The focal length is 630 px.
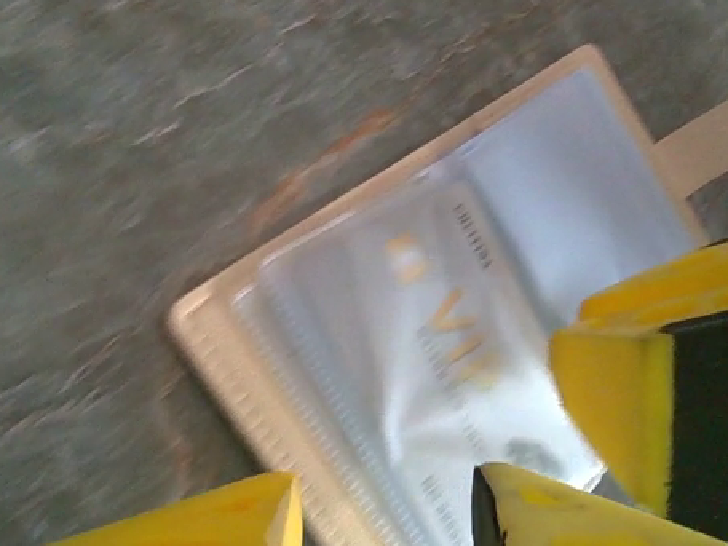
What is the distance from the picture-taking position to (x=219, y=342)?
13.6 centimetres

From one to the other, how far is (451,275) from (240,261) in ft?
0.177

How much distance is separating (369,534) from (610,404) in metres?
0.060

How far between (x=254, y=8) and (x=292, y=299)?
0.075 meters

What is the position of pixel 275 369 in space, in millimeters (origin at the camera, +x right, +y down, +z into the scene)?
(-19, 21, 137)

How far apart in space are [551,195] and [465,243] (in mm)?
37

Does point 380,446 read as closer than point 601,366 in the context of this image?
No

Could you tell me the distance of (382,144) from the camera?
0.547 ft

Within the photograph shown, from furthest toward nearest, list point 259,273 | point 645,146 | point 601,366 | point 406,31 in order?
point 645,146
point 406,31
point 259,273
point 601,366

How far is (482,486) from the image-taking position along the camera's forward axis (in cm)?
8.3

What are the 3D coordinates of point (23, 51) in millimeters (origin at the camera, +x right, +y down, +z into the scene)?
(-72, -47, 132)

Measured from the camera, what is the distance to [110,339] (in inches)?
5.09

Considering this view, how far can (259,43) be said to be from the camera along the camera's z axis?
0.514 ft

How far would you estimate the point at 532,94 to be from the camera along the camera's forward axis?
193mm

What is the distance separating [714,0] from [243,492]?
0.269 m

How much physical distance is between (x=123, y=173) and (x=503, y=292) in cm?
9.8

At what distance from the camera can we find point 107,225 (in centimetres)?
13.3

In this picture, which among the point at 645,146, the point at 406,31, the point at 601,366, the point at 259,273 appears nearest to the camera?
the point at 601,366

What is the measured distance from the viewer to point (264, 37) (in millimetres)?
157

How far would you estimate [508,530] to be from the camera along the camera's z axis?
70mm

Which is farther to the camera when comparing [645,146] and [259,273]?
[645,146]

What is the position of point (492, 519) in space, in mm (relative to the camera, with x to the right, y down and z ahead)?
(15, 29, 74)

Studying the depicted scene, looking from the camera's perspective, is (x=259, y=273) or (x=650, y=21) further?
(x=650, y=21)
